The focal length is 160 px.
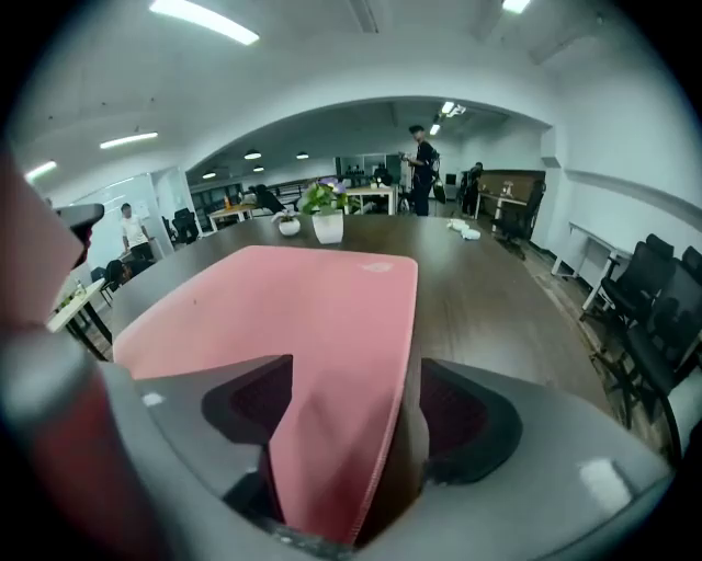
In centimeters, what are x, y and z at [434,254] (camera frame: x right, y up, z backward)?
(16.2, 4.5, -31.1)

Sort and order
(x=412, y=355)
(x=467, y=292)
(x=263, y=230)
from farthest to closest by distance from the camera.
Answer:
1. (x=263, y=230)
2. (x=467, y=292)
3. (x=412, y=355)

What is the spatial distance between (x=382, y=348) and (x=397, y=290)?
0.092 m

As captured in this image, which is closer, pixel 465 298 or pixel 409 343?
pixel 409 343

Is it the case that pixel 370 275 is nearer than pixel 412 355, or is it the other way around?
pixel 412 355

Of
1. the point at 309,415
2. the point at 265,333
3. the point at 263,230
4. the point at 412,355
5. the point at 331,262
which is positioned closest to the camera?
the point at 309,415

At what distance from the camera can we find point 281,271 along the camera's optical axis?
0.290 m

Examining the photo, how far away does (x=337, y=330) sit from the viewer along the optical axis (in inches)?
6.83

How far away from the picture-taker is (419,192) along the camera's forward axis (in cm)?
217.3

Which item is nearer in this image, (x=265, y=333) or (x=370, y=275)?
(x=265, y=333)

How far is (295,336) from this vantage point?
16.9cm

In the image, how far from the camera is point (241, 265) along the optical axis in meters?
0.325

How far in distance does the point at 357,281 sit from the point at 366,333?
95mm

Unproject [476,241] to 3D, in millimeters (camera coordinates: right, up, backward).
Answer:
(308, 89, -355)

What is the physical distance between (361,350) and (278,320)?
4.30 inches

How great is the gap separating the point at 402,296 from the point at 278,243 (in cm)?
38.8

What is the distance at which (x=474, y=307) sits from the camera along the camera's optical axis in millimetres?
182

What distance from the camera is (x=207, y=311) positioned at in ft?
0.676

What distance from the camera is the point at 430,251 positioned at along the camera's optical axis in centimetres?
32.5

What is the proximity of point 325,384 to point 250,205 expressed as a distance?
8.814ft

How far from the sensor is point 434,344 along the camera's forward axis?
14.9 cm

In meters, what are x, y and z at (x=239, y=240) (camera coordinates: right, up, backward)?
(-0.415, 0.132, -0.520)

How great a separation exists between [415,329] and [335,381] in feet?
0.323
